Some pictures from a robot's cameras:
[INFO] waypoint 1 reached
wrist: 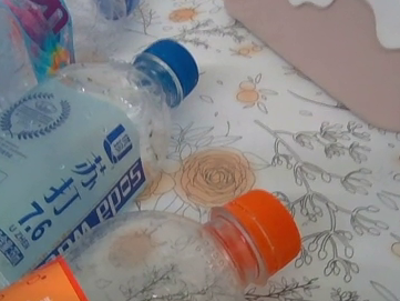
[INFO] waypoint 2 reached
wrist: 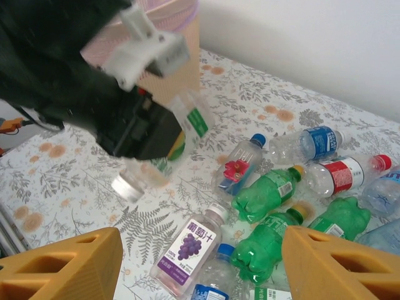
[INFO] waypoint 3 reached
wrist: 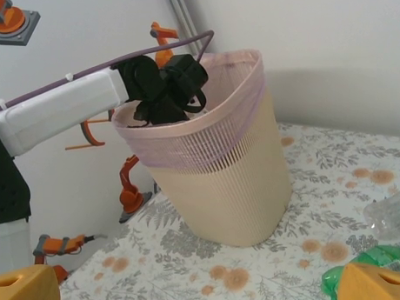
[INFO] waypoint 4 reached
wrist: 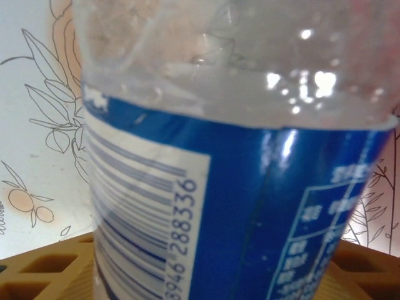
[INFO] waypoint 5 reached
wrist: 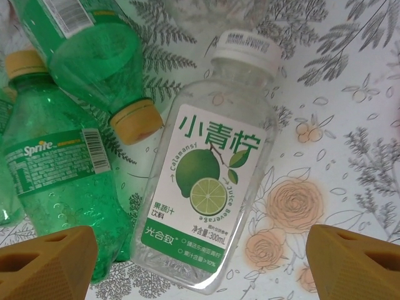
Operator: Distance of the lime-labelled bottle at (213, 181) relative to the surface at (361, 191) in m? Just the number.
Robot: 0.105
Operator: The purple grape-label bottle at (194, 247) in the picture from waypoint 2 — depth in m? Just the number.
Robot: 0.392
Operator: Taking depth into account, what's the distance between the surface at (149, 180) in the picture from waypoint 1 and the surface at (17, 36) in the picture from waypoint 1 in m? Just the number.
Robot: 0.092
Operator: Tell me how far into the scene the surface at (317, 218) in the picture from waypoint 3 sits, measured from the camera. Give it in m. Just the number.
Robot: 0.639
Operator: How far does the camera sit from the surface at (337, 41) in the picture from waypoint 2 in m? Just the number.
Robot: 0.592
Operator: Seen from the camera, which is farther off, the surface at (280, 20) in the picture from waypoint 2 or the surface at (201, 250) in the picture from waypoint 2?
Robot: surface at (280, 20) in the picture from waypoint 2
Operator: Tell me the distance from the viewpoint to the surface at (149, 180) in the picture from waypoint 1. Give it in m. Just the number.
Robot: 0.205
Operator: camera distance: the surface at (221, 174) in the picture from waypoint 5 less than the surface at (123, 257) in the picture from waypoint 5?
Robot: Yes
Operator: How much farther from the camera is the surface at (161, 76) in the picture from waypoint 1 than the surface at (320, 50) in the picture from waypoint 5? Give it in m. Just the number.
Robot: 0.055
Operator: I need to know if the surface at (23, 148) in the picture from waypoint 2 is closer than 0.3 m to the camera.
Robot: No
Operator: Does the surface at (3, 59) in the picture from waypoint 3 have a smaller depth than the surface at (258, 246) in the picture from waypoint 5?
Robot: No
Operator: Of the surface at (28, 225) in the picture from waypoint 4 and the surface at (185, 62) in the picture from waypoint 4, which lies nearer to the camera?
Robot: surface at (185, 62) in the picture from waypoint 4
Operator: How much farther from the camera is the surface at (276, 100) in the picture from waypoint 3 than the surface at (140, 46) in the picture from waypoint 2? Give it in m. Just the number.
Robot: 0.761
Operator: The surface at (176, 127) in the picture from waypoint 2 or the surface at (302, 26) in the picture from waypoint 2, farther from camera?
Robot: surface at (302, 26) in the picture from waypoint 2
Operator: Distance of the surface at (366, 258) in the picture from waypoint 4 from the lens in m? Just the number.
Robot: 0.067
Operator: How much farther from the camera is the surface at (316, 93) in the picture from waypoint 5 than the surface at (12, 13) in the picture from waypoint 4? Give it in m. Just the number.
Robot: 0.091
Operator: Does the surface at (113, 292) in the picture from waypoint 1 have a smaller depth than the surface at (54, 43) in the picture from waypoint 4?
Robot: No
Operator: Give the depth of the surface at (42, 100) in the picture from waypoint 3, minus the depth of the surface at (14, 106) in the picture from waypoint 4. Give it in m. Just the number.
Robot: 0.353
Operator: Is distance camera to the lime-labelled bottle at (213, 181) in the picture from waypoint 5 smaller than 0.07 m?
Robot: No
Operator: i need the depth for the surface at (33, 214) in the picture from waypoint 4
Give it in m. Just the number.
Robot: 0.106
